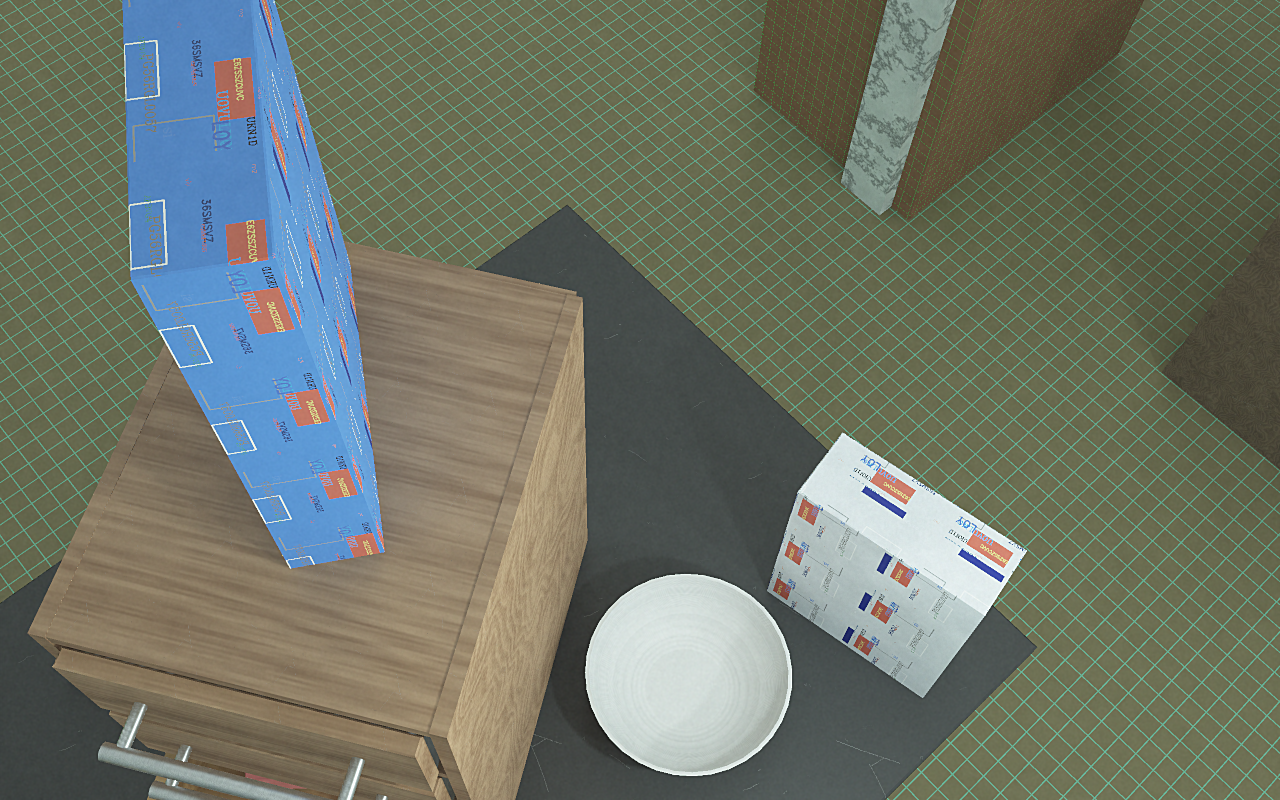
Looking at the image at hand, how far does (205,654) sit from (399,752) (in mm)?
119

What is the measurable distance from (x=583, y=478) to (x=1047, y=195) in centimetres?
164.0

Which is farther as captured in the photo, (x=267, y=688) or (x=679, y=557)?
(x=679, y=557)

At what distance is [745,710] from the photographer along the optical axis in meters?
1.121

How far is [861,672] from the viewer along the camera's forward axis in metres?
1.150

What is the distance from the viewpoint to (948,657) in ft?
3.435

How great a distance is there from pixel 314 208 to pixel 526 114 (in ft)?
6.123

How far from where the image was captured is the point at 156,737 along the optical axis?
0.859m

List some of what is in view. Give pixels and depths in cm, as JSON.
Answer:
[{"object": "box", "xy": [889, 564], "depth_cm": 99.1}]

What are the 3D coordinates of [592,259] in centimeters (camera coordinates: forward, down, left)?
(134.1, -13.9, 4.7)

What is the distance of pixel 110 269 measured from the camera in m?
2.319

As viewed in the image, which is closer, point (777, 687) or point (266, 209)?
point (266, 209)

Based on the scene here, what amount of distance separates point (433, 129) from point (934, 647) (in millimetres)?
1697

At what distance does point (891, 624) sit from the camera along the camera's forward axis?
106.8cm

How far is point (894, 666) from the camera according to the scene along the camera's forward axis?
112.8 centimetres

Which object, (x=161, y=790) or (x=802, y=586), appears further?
(x=802, y=586)

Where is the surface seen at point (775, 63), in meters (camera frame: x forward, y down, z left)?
(2.430, -0.602, -0.242)

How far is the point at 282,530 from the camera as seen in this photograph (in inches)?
28.13
